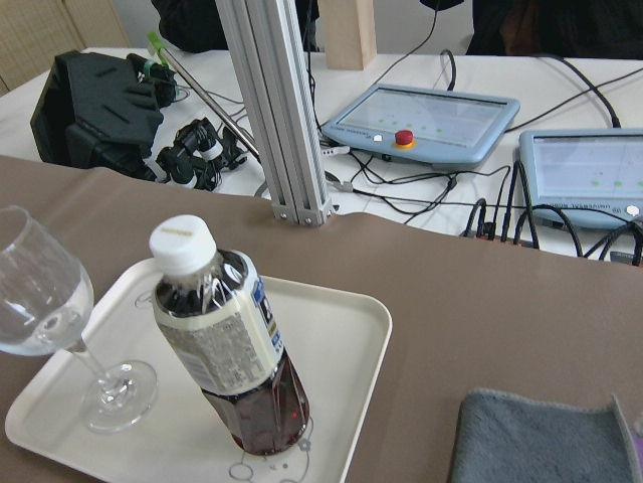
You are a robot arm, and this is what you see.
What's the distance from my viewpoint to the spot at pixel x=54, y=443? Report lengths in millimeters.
378 mm.
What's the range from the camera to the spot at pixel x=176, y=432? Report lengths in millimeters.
366 mm.
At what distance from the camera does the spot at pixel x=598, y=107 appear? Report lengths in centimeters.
71.8 cm.
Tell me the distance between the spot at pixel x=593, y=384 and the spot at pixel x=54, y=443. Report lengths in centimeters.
42.7 cm.
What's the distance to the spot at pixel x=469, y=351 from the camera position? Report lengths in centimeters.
38.3 cm.
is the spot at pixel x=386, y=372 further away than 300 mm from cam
Yes.
